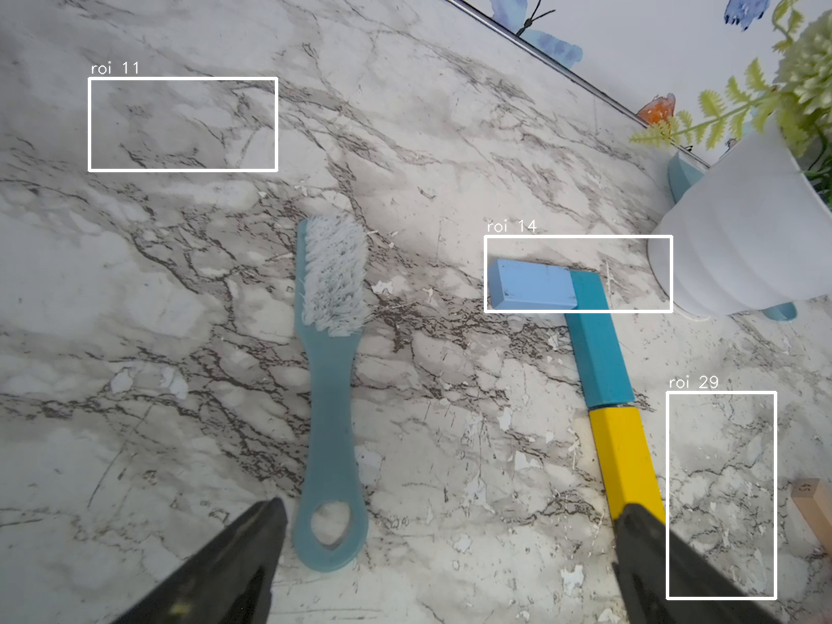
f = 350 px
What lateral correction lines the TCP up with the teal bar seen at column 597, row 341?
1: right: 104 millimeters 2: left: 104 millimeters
1

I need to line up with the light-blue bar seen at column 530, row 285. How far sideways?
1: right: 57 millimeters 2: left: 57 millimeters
1

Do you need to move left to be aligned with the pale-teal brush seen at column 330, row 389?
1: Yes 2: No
1

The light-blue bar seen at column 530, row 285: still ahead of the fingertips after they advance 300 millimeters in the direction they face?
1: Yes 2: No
2

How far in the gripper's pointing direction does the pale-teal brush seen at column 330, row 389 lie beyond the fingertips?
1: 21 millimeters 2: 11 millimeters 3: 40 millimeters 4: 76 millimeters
4

